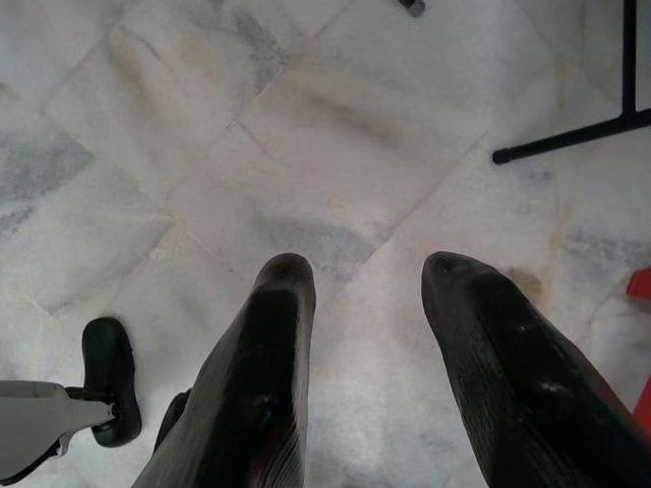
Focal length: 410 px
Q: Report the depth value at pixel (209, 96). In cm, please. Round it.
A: Roughly 70 centimeters.
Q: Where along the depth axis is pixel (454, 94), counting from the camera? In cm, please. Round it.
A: Close to 70 centimeters.
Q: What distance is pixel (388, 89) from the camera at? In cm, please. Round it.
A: Maybe 70 centimeters.
